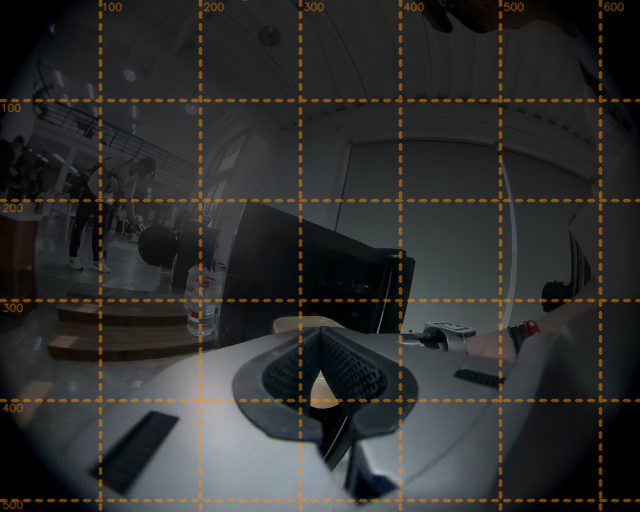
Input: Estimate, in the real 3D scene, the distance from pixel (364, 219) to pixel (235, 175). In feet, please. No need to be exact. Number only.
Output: 11
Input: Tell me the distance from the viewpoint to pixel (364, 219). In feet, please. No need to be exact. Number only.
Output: 6
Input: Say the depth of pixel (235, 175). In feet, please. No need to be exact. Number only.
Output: 10
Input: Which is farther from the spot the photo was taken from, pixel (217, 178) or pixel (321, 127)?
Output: pixel (217, 178)
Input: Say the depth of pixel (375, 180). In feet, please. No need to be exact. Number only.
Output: 6
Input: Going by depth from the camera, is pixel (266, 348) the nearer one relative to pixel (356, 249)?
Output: Yes
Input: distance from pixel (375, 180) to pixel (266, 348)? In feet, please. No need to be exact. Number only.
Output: 7
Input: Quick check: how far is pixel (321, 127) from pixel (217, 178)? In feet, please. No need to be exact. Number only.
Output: 11
